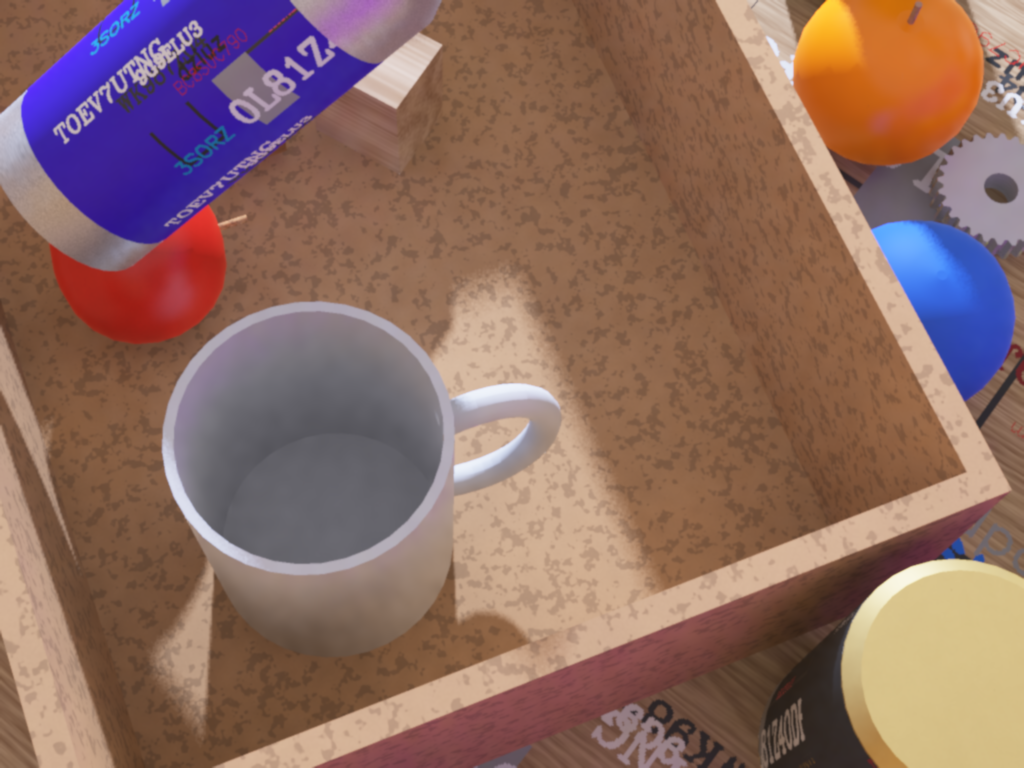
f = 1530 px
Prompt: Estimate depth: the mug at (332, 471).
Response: 52.5 cm.

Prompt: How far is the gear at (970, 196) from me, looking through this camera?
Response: 57.0 cm.

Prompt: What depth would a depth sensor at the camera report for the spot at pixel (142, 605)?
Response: 50.9 cm.

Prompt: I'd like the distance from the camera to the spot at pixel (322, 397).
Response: 49.8 cm.

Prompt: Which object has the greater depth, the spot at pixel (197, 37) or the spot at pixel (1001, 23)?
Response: The spot at pixel (1001, 23).

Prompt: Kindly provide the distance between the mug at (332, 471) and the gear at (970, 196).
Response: 25.7 cm.

